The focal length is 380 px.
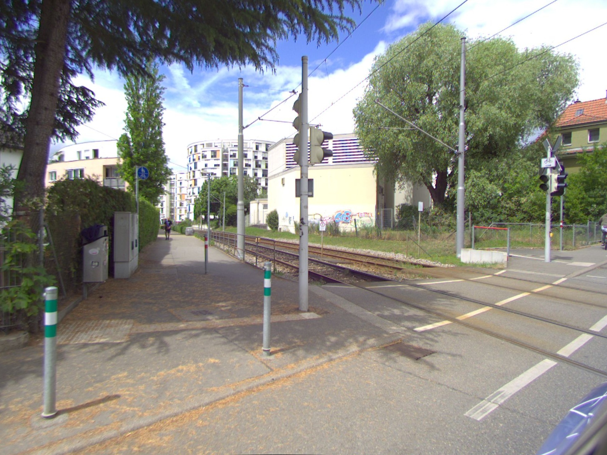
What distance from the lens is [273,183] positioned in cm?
4990

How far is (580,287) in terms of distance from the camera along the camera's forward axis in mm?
8947

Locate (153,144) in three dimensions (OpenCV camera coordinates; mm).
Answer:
(-16239, -8677, 39750)

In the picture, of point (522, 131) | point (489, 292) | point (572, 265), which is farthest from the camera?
point (522, 131)

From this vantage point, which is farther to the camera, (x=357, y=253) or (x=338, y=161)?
(x=338, y=161)

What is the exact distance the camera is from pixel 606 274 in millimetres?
10739

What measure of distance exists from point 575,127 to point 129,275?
1626 inches

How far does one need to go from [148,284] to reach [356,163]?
111 feet

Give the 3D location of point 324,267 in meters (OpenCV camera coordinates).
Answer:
(0.78, 1.41, 14.08)

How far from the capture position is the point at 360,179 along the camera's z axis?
39003mm

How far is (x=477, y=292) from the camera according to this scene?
328 inches

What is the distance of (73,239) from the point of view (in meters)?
5.38

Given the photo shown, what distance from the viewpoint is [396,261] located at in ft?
52.3

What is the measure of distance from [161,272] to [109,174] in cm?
4189

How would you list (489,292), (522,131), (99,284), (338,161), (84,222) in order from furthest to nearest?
(338,161) → (522,131) → (489,292) → (99,284) → (84,222)

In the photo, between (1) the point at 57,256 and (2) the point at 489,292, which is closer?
(1) the point at 57,256

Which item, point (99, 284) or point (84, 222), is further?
point (99, 284)

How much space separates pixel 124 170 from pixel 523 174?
35.8 m

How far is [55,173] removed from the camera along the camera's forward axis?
153ft

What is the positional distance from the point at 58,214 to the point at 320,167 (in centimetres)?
3643

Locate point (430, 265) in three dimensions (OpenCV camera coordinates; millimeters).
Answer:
(4647, 1359, 14249)

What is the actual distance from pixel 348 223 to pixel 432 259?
74.0 ft

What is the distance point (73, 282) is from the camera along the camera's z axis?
5.59 metres
